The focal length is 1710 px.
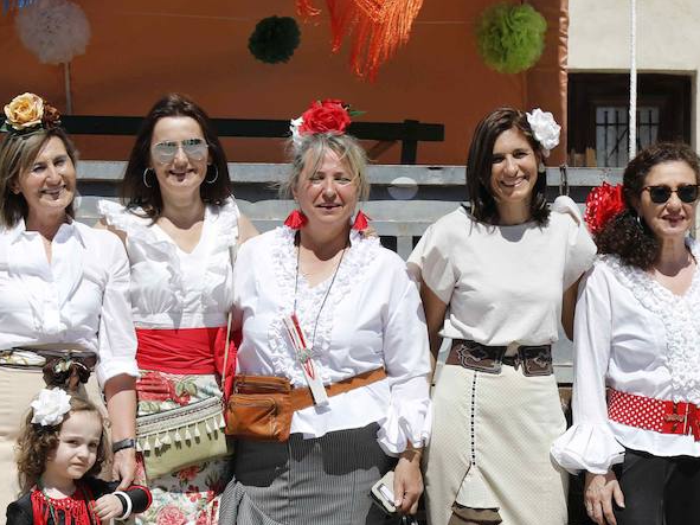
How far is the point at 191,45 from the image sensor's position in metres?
7.72

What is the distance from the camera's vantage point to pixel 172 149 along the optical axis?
4.82 metres

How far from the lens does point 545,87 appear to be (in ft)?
24.9

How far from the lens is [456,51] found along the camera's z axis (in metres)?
7.72

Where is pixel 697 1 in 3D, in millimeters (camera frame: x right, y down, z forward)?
(2299, -1727, 11404)

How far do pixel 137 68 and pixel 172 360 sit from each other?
3.20 m

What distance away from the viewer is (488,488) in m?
4.65

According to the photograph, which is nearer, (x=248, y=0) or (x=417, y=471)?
(x=417, y=471)

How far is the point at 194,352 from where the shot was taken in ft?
15.8

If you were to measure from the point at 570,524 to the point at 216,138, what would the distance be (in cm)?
153

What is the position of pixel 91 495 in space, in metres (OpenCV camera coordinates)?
(-0.69, 0.62, 4.53)

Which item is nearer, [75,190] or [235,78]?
[75,190]

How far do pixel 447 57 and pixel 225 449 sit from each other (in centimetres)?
341

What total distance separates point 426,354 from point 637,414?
23.5 inches

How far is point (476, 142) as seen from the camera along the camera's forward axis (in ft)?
15.6

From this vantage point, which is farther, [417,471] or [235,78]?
[235,78]

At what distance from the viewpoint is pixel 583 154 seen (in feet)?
37.5

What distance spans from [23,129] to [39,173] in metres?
0.14

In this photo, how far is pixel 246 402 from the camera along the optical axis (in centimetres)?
465

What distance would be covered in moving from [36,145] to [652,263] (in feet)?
5.69

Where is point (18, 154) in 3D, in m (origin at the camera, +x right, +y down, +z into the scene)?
(-0.93, -0.30, 4.75)
